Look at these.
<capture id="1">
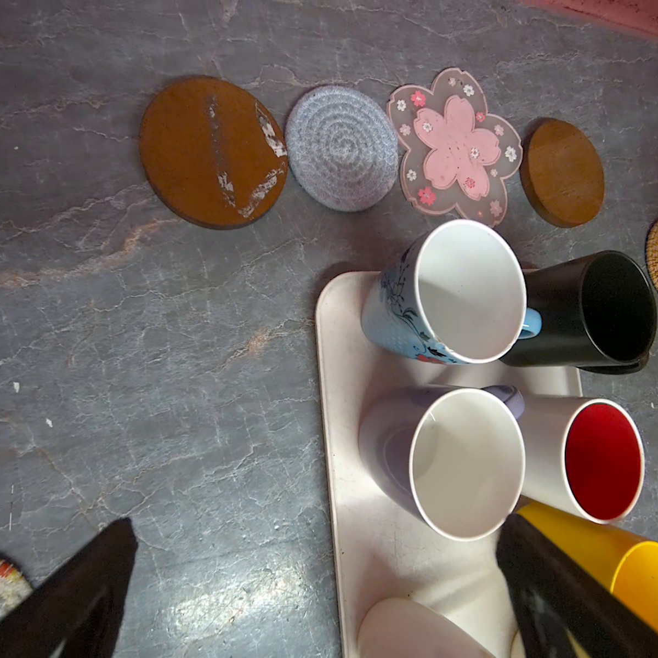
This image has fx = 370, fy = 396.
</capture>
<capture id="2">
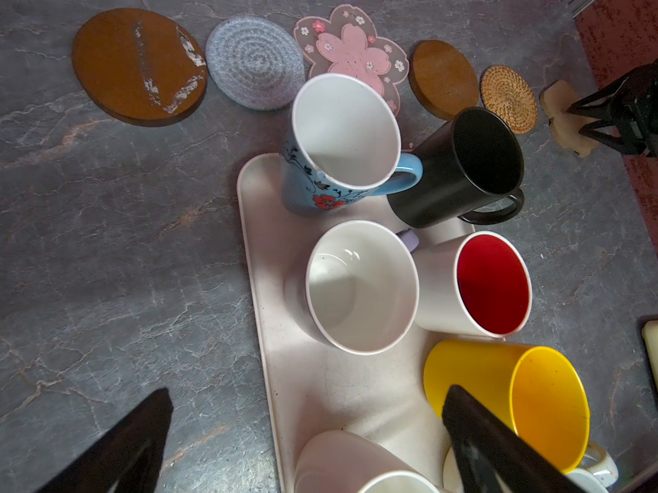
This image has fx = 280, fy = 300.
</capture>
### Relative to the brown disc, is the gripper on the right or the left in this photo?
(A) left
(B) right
B

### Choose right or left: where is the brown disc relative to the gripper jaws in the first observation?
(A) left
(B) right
B

